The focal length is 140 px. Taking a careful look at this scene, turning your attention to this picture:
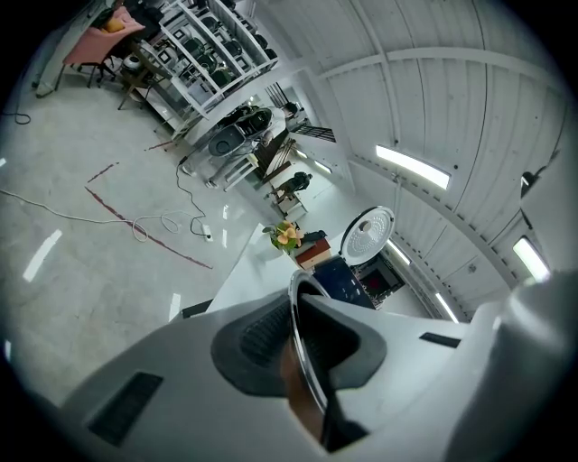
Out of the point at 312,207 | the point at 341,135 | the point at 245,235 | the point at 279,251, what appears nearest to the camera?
the point at 279,251

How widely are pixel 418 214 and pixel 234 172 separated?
3820 millimetres

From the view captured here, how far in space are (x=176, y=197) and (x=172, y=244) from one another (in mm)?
594

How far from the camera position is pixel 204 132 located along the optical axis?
187.5cm

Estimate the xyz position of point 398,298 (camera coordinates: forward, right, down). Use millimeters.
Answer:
(3548, 3498, 2270)

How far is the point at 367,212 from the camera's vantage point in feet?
1.317

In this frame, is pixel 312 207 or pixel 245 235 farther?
pixel 312 207

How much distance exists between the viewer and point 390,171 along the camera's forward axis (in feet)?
7.379

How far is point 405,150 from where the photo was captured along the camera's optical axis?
5.206ft

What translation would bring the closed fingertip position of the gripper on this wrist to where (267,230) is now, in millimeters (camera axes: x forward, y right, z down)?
(293, -82, -51)

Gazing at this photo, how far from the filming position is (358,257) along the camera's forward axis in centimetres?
54.5

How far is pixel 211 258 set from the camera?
3.795 feet

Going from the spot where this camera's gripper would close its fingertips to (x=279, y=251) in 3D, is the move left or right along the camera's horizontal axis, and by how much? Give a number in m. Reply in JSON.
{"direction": "left", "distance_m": 0.048}

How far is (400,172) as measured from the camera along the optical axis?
2.007 m

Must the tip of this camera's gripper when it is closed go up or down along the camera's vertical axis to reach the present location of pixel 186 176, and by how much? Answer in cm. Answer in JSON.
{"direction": "up", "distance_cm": 74.8}

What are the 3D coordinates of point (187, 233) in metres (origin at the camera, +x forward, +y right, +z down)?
(1.047, -0.940, 0.033)

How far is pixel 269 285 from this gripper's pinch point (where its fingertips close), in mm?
279

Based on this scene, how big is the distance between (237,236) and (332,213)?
2.950m

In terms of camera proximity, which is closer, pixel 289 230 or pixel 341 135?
pixel 289 230

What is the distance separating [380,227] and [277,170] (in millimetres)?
4973

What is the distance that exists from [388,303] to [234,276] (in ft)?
17.351

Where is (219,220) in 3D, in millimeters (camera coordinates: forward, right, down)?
(1621, -939, -115)

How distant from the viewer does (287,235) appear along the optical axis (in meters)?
0.390

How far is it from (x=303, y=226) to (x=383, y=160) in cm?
275.0

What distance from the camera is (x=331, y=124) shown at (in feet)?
8.206

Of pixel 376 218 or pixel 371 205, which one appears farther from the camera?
pixel 371 205

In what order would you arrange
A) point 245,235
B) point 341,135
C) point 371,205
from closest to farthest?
1. point 245,235
2. point 341,135
3. point 371,205
